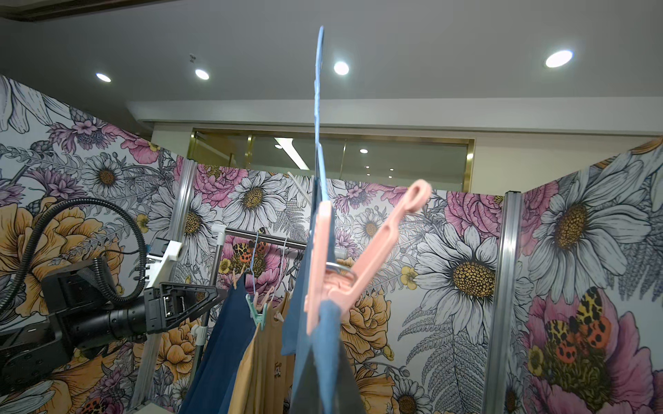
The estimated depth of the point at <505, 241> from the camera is 0.672 metres.
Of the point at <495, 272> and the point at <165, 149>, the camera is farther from the point at <165, 149>.
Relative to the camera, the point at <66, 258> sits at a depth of 0.660 metres.
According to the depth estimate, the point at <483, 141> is 1.906 metres from the camera.
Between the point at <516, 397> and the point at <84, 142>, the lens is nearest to the point at <516, 397>.
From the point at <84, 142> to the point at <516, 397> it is 1.312 metres.
